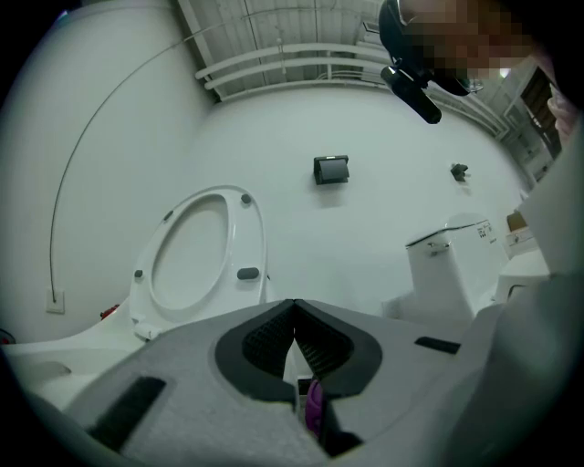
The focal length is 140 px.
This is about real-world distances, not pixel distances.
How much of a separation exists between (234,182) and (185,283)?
0.68 meters

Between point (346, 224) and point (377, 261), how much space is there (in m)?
0.22

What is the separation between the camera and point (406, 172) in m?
0.70

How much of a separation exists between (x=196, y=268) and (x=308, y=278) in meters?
0.42

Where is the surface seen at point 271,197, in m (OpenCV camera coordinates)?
(-0.114, -0.188, 0.715)

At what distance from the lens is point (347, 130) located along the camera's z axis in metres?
0.85

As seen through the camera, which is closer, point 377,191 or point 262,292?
point 262,292

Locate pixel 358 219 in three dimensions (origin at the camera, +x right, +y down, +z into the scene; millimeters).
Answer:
(318, -65, 632)

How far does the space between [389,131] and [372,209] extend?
82.2cm

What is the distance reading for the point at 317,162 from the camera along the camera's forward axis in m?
0.65

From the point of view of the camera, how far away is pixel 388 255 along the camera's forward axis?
22.03 inches

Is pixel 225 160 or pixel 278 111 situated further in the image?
pixel 278 111

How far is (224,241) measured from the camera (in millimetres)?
295

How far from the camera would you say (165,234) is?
0.30 meters

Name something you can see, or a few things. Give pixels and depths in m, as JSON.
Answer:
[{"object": "raised lid", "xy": [196, 260], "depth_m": 0.284}]

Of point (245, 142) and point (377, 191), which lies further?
point (245, 142)

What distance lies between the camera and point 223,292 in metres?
0.21

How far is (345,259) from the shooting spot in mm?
575
